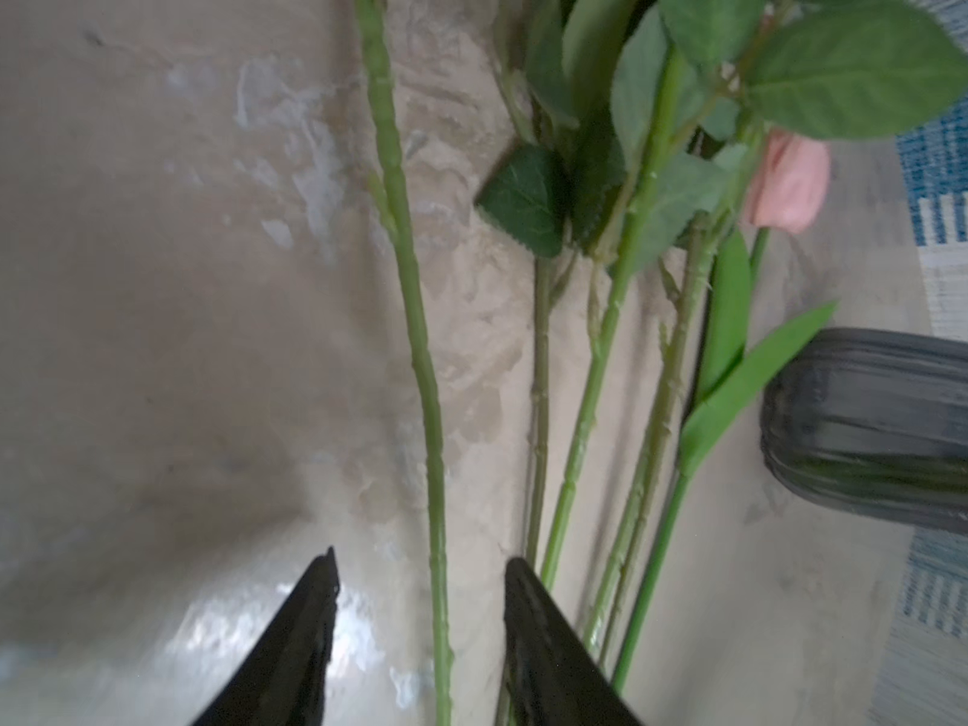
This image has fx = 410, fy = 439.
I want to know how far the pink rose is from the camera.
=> 18.1 centimetres
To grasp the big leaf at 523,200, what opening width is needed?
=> 2.8 centimetres
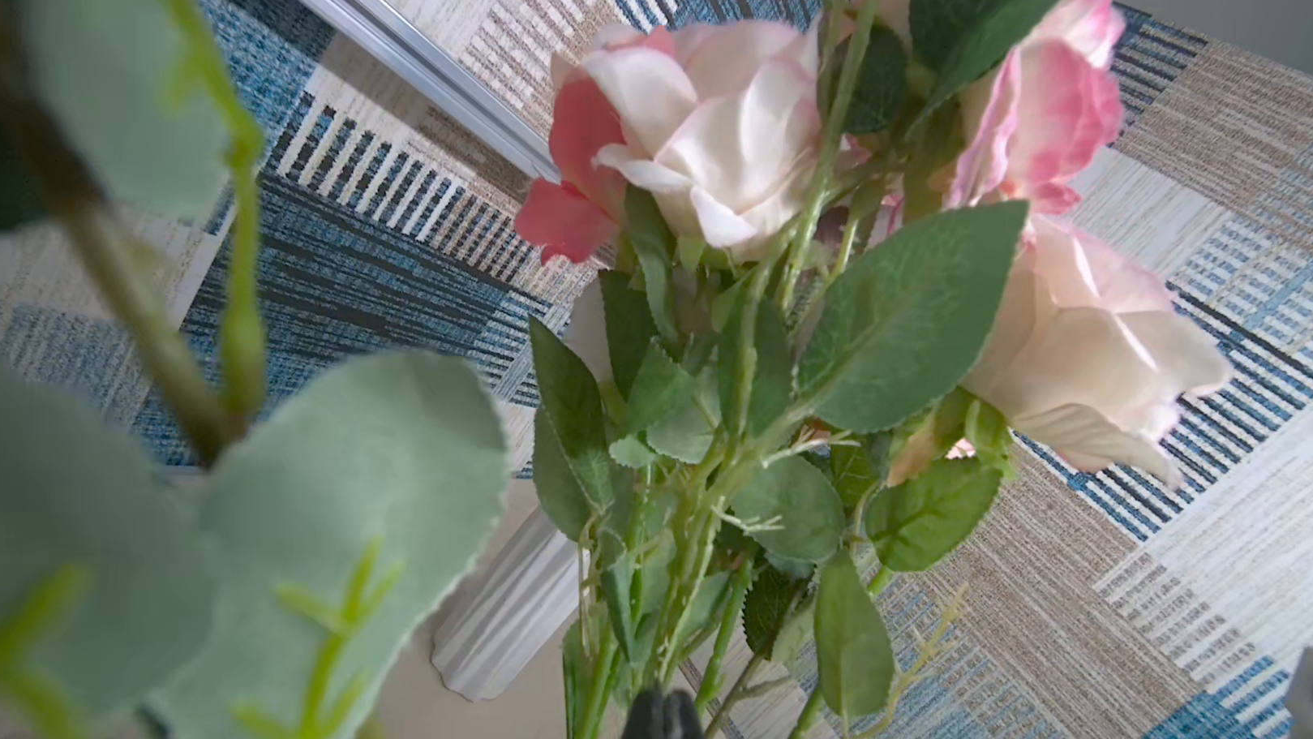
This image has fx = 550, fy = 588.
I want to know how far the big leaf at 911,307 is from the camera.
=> 11.1 centimetres
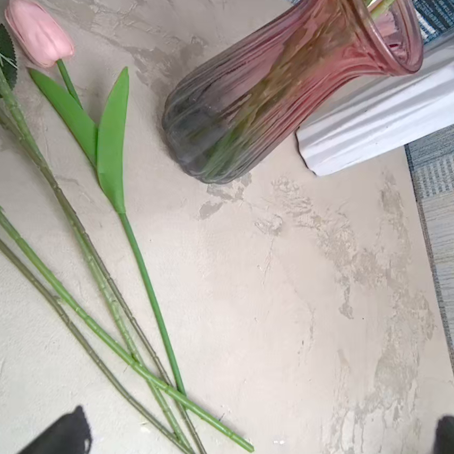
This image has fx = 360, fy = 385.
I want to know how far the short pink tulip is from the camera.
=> 26.1 centimetres
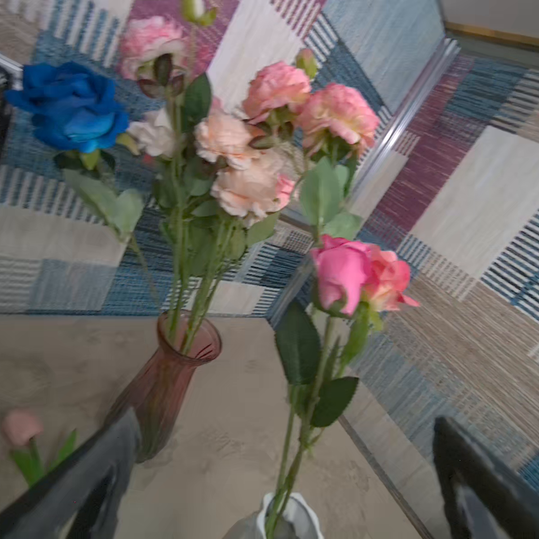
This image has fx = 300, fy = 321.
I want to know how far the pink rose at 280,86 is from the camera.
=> 28.6 centimetres
